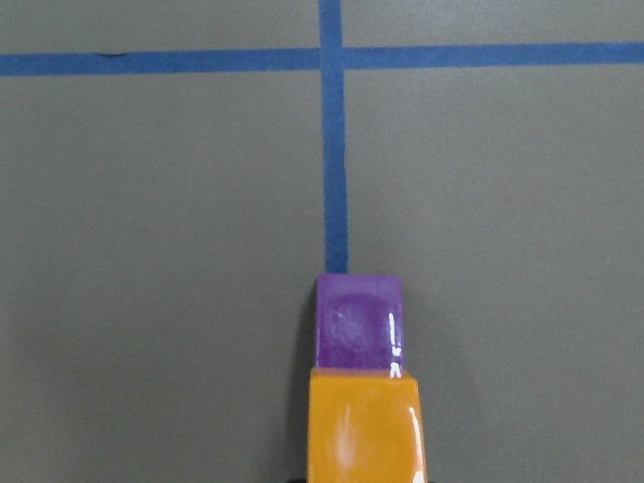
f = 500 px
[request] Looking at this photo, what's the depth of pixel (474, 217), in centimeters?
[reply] About 21.3 centimeters.
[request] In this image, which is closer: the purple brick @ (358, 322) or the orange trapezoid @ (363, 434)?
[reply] The orange trapezoid.
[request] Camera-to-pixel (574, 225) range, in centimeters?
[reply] About 21.3 centimeters.
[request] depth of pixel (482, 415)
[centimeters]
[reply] About 20.4 centimeters.
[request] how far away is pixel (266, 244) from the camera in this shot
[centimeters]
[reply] About 21.0 centimeters.
